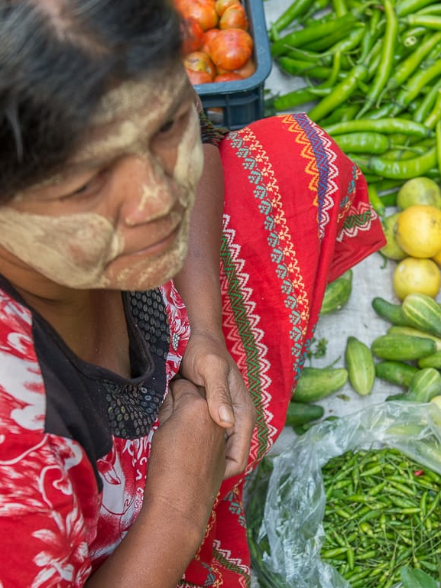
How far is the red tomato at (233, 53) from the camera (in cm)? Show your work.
Edge pixels: (208, 48), (252, 48)
Real size ≈ 12.5 cm
Apparent size = 252 - 208 = 44 px
Focal length ≈ 1010 px
Depth = focal length × real size / apparent size = 1010 × 12.5 / 44 = 286.9 cm
